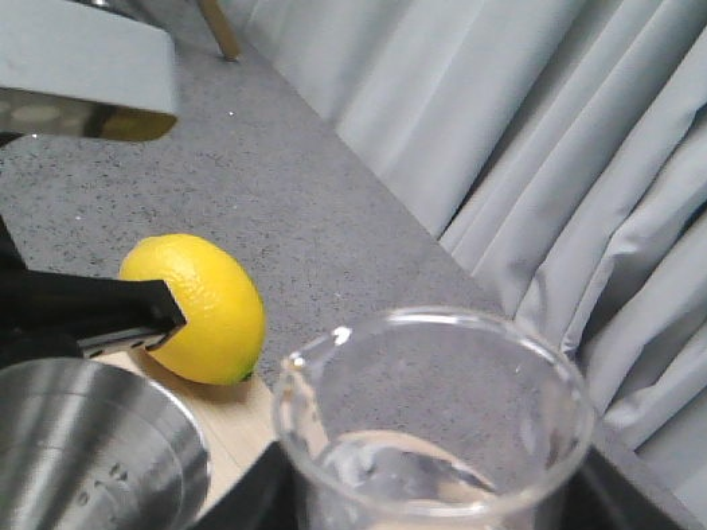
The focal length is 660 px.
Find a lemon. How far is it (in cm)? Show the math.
Pixel: (217, 349)
Endpoints: (168, 235), (229, 383)
Span in the image = sqrt((229 - 168)^2 + (383 - 235)^2) = 160 px
Actual span ≈ 8.1 cm
Distance = focal length * actual span / span in the image = 660 * 8.1 / 160 = 33.4 cm
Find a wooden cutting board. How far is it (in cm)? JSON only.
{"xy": [234, 413], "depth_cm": 35.4}
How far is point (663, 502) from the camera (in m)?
0.566
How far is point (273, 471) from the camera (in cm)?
9.9
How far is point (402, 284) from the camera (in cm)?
59.1
